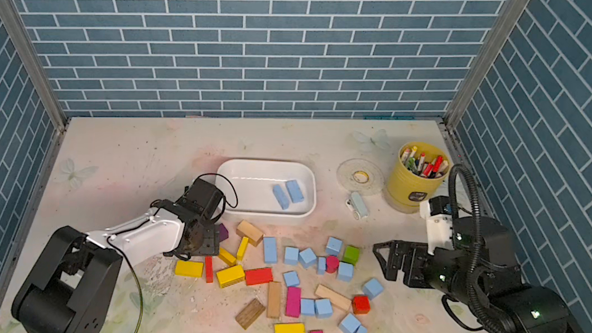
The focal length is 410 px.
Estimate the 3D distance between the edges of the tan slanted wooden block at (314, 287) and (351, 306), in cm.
8.5
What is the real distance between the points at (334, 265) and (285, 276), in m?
0.110
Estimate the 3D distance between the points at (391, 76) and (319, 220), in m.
0.466
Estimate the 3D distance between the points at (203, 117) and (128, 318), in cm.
62.2
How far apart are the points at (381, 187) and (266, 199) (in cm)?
30.5
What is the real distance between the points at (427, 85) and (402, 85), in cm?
7.2
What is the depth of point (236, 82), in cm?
116.6
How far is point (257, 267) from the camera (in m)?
0.943
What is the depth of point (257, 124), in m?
1.231
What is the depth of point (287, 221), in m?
1.004
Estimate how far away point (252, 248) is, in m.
0.965
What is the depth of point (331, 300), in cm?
87.1
